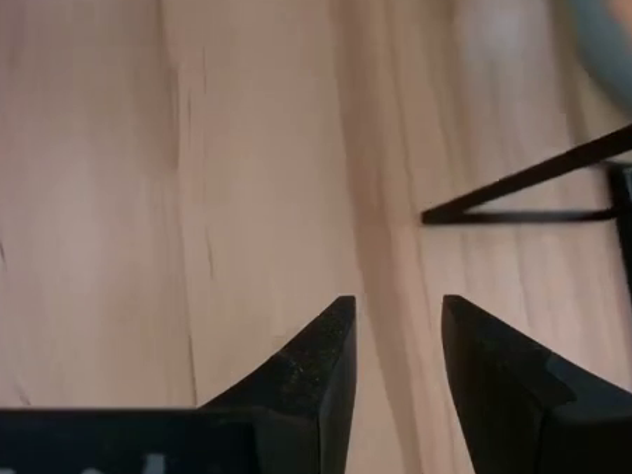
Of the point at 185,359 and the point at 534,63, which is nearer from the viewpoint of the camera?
the point at 185,359

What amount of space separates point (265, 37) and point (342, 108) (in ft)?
0.231

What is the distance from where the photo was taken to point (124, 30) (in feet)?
0.923

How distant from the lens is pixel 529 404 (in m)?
0.062

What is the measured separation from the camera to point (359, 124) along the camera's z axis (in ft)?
1.076

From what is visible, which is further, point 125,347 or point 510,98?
point 510,98

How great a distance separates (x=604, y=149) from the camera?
19.0 centimetres

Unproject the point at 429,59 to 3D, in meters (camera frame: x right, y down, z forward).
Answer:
(0.093, -0.144, 0.360)

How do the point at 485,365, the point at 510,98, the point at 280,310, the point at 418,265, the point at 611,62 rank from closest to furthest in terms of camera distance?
the point at 485,365, the point at 611,62, the point at 280,310, the point at 418,265, the point at 510,98

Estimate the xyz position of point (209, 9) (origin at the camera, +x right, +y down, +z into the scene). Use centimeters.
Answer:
(-6.8, -14.8, 30.2)

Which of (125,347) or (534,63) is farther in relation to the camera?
(534,63)

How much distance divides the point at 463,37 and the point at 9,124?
1.087ft

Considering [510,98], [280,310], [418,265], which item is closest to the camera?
[280,310]

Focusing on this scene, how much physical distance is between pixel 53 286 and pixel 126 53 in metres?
0.140

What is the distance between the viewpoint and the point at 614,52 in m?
0.179

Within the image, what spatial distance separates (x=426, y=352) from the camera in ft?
1.046

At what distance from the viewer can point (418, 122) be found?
347 mm

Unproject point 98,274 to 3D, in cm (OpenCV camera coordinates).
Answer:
(-11.6, 2.0, 25.8)

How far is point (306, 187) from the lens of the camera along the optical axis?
0.307 meters

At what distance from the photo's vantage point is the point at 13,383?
0.239 m

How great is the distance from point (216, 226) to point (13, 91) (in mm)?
126

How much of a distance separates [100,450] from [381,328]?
0.929 ft

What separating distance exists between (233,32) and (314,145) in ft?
0.295
